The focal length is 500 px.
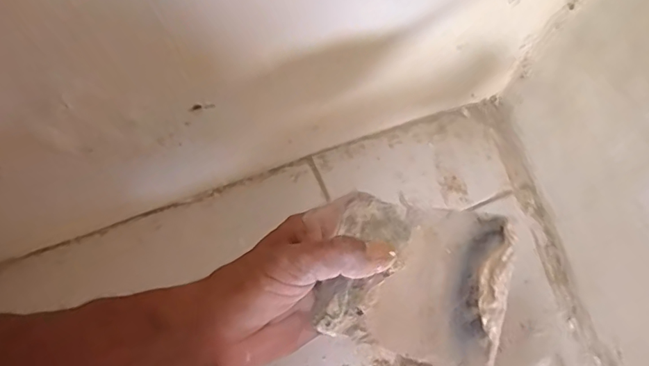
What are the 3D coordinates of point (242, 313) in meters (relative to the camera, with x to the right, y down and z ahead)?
(-0.043, 0.069, 0.264)

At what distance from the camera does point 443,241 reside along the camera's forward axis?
26.1 centimetres

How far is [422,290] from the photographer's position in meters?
0.257

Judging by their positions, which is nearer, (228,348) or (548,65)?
(228,348)

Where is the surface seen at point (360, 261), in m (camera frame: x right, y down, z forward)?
(0.019, 0.041, 0.264)

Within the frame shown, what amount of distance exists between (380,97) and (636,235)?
0.254 m

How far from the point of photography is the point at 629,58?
0.371 m

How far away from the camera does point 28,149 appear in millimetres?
346

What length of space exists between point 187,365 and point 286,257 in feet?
0.288

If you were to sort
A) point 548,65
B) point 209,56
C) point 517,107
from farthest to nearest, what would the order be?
point 517,107 → point 548,65 → point 209,56

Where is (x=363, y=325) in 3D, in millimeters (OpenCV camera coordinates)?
(21, 76, 267)

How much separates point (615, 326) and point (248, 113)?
40.6cm

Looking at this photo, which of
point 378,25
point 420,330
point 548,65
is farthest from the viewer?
point 548,65

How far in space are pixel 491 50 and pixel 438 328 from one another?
1.056 ft

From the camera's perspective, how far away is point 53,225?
0.495 metres

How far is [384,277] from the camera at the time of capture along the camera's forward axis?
10.71 inches

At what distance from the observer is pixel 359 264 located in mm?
264

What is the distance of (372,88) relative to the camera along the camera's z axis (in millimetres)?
464

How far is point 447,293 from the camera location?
9.79 inches

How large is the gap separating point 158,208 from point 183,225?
34mm

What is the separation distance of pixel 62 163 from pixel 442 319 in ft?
1.006

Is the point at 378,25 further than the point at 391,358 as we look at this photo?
No

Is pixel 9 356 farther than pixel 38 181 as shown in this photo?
No
